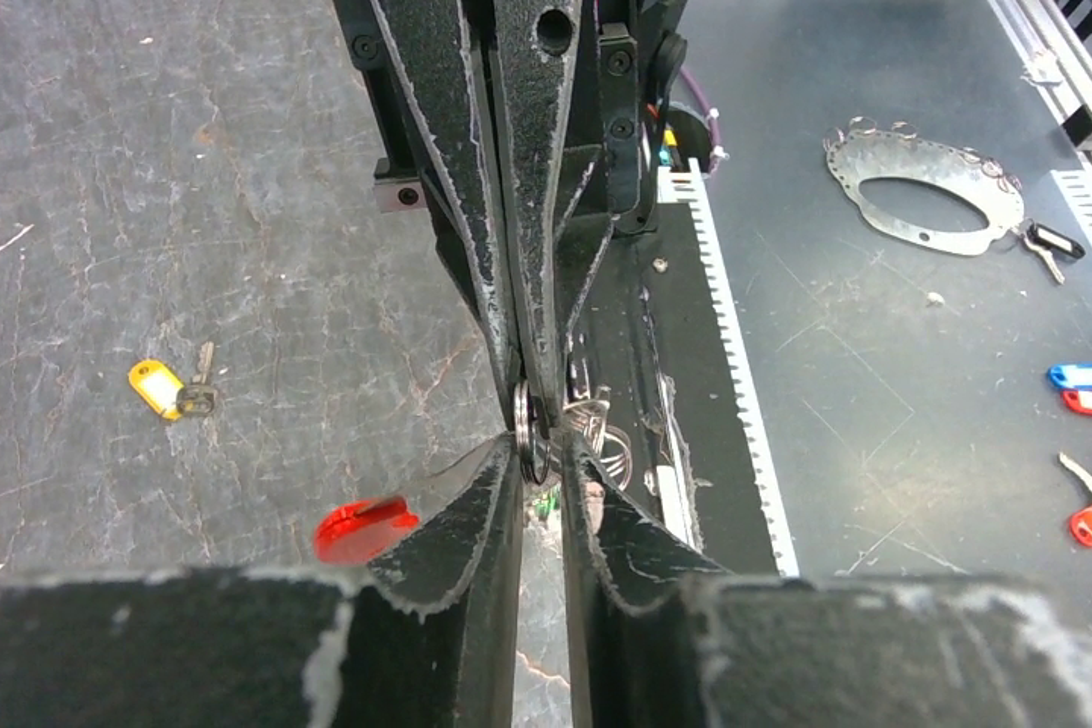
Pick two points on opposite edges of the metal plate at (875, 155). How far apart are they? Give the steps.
Real size ≈ 17.1 cm
Opposite edges: (830, 169), (1023, 218)
Size in pixels = √((1023 - 830)² + (218 - 169)²) = 199 px
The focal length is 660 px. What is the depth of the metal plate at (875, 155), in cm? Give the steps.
Distance from the camera = focal length × real size / size in pixels = 660 × 17.1 / 199 = 56.7 cm
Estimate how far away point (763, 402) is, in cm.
45.4
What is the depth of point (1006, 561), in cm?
41.9
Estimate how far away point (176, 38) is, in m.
0.56
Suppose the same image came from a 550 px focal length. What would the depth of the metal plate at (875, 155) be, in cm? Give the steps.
Distance from the camera = focal length × real size / size in pixels = 550 × 17.1 / 199 = 47.3 cm
